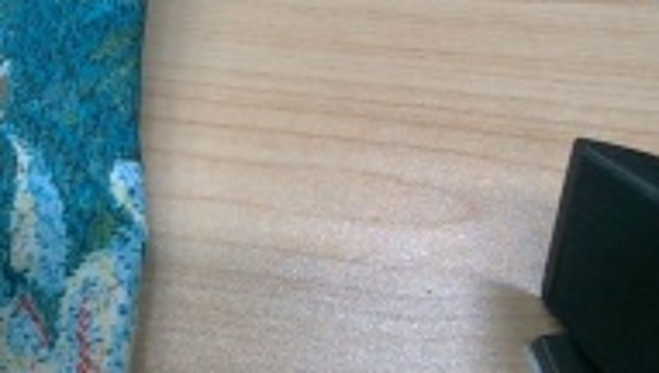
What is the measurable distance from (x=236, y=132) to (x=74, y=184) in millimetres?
29

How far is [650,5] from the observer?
156 millimetres

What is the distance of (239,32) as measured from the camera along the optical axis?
0.134 m

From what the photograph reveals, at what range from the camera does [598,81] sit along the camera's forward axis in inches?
5.58

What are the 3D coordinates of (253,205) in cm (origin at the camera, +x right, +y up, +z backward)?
(-1.2, -0.3, -11.4)

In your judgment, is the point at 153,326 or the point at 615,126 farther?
the point at 615,126

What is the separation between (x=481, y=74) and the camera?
5.44 inches

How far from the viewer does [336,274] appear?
0.110m

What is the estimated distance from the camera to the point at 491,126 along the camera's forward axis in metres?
0.132

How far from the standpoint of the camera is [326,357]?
102 mm

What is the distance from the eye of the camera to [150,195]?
11.2 centimetres

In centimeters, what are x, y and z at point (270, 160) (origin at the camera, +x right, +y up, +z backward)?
(-1.0, 0.4, -11.9)

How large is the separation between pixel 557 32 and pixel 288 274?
0.073m

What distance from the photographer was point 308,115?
0.413 feet

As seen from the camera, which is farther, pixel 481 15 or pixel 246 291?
pixel 481 15

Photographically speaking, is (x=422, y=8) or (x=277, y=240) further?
(x=422, y=8)

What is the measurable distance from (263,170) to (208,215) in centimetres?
1.2

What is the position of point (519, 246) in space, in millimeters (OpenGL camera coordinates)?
(27, -9, -119)

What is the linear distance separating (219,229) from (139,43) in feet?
0.108

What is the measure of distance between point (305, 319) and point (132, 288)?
0.080 feet

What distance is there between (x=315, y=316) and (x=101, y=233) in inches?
1.24
